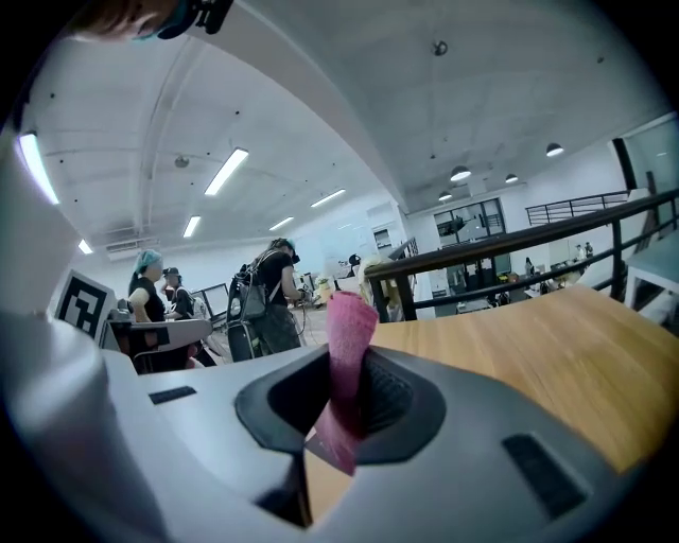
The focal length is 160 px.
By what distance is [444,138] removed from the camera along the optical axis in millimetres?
2825

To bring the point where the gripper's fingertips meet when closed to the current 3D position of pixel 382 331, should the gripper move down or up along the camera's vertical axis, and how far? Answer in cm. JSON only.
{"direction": "down", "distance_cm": 23.1}

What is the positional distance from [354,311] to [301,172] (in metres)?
4.72

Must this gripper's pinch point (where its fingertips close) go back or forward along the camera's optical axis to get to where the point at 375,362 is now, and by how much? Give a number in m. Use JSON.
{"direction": "back", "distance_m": 0.026}

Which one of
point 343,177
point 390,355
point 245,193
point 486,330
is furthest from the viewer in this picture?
point 343,177

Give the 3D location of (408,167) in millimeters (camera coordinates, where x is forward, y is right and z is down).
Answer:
(4068, 1911, -2917)

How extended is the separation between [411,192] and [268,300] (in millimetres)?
6386

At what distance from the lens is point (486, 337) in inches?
14.71

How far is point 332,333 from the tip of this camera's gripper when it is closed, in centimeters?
1.7

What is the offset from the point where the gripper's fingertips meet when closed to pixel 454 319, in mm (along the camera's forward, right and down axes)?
(434, 445, 161)

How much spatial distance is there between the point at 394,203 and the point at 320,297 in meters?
4.33

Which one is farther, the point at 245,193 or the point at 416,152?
the point at 245,193

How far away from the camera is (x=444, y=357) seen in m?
0.38

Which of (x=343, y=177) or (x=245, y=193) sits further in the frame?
(x=343, y=177)

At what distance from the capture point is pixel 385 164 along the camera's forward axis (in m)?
1.98

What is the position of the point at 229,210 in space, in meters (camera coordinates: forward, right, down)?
(4.264, -3.614, -1.756)

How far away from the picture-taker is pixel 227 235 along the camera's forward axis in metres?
4.81

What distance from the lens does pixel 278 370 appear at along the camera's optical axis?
0.213ft

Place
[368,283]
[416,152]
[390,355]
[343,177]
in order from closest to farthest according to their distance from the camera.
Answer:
[390,355] → [368,283] → [416,152] → [343,177]

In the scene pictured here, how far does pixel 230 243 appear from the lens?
4878 millimetres

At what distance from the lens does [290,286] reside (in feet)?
3.67

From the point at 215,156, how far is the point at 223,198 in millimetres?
1682

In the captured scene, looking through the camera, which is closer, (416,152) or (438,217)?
(416,152)

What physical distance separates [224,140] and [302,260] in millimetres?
4514

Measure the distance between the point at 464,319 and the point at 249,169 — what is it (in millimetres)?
4326

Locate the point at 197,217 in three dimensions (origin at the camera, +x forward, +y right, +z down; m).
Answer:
(2.657, -3.161, -1.041)

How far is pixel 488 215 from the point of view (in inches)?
176.74
